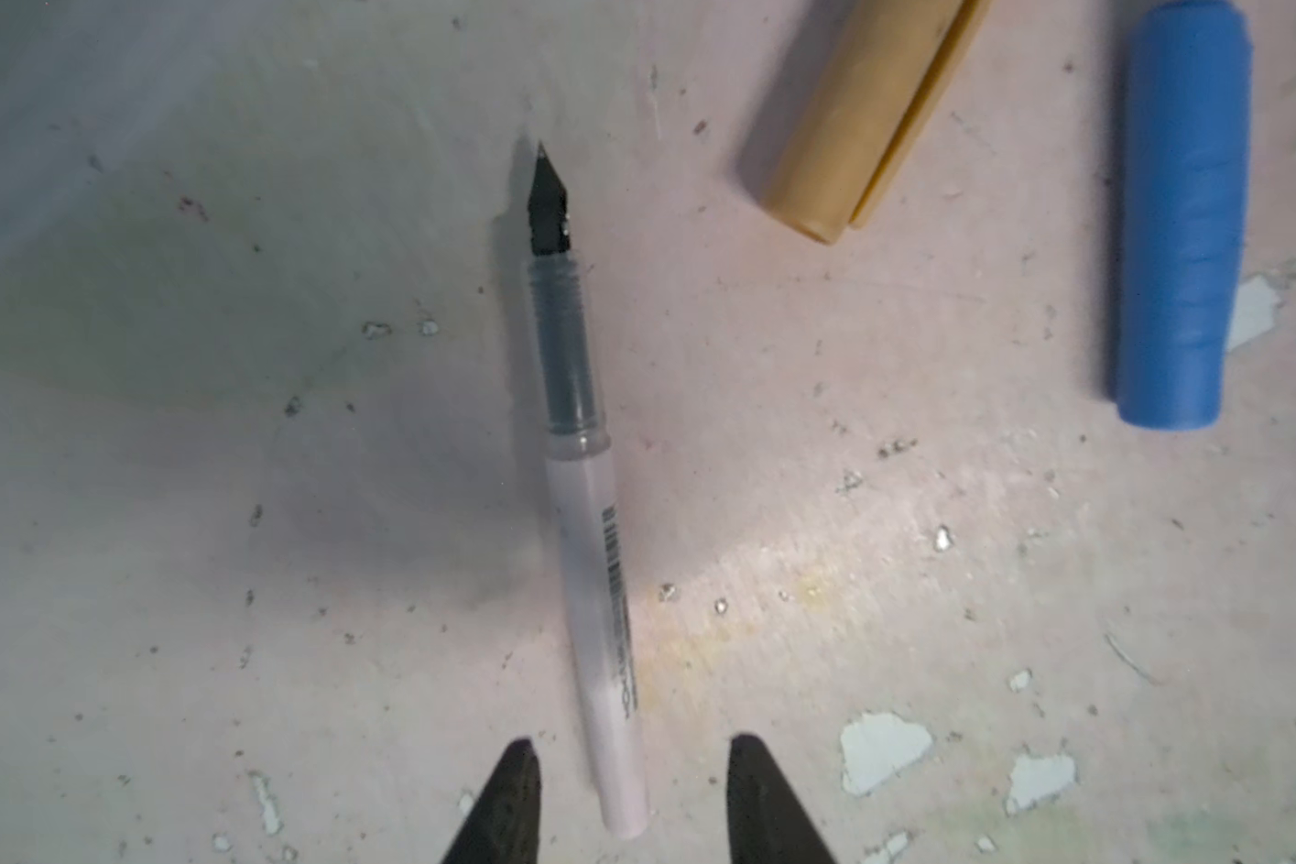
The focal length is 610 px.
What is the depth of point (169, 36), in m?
0.095
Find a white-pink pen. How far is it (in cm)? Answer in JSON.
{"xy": [577, 451], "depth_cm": 10.3}
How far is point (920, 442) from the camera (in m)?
0.111
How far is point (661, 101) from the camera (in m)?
0.096
